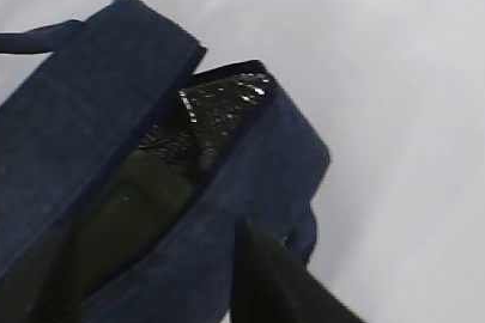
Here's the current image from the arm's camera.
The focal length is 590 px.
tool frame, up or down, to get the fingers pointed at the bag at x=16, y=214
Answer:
Down
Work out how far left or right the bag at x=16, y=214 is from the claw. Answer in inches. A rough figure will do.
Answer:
Left: 2 in
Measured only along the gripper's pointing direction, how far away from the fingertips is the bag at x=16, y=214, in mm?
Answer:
104 mm
